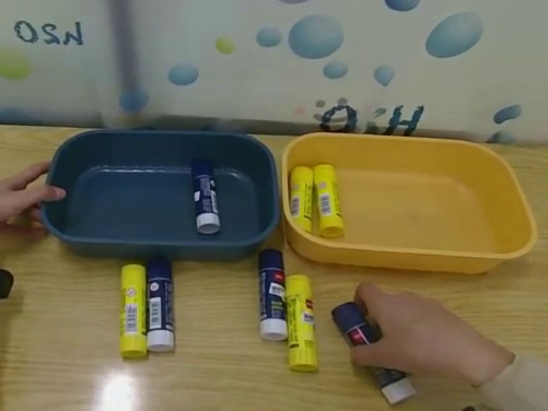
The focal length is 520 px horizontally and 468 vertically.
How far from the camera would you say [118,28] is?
0.531 meters

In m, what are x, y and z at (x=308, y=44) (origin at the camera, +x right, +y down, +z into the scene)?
(0.038, -0.202, 0.587)

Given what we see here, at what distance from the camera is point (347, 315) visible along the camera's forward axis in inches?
20.74

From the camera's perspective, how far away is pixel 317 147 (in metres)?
0.636

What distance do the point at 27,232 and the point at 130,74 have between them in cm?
23.9

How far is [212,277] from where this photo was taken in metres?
0.548

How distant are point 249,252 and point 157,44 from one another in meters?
0.280

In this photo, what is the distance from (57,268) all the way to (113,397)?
0.159m

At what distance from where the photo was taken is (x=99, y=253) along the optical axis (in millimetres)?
552

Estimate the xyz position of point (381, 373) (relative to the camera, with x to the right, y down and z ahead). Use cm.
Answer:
(9.1, 16.3, 50.1)

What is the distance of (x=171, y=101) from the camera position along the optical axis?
2.115 feet

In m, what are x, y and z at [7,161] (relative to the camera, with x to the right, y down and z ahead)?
(-0.333, -0.059, 0.603)

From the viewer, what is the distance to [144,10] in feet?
1.716

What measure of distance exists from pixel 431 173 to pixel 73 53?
0.439 metres

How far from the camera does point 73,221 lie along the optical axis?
555 mm

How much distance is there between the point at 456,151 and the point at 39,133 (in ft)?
1.689

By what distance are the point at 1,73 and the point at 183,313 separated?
0.380 meters

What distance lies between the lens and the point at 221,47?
58.6 cm
